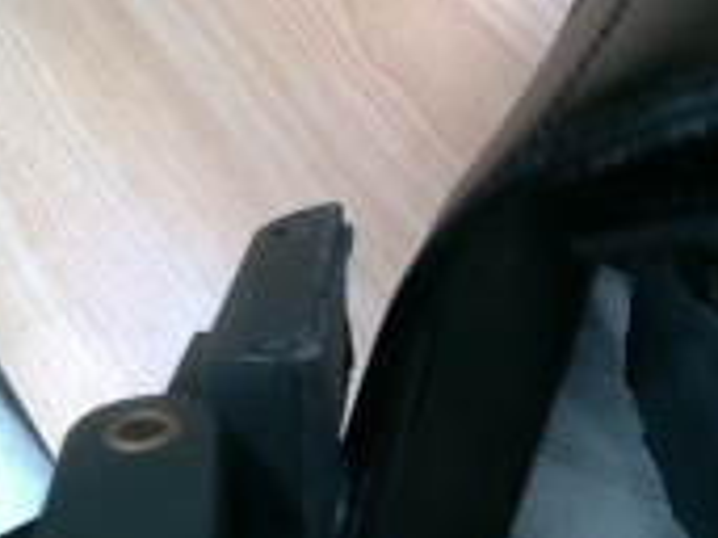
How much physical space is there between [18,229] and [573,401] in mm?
142

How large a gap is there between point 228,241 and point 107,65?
0.193 feet

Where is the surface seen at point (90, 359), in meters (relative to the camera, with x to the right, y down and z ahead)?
(-0.061, 0.021, 0.215)

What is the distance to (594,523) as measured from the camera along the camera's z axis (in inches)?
6.42

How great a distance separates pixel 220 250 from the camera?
204 mm

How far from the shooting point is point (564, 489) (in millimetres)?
166

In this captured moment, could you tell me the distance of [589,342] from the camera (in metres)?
0.167

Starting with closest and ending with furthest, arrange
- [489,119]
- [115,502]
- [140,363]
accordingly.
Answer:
[115,502]
[489,119]
[140,363]

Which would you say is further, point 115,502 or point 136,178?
point 136,178

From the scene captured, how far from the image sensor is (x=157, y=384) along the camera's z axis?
0.206 metres

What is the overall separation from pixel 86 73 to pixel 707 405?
188 millimetres

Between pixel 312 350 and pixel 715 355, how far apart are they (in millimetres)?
34

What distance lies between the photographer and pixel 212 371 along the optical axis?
7.4cm

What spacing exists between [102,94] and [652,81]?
18.3 centimetres

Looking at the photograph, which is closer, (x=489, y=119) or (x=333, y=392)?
(x=333, y=392)

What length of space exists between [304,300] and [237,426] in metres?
0.013

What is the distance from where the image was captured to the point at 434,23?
19.0 cm

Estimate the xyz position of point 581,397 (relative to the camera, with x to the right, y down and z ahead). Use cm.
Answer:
(4.1, 2.3, 16.6)

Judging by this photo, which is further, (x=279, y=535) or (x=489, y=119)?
(x=489, y=119)

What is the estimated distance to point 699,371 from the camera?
0.261 ft

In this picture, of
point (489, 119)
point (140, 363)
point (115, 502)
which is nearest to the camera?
point (115, 502)

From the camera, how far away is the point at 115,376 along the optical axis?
21.1 cm

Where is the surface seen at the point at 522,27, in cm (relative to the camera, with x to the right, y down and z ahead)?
(3.3, -4.9, 18.1)
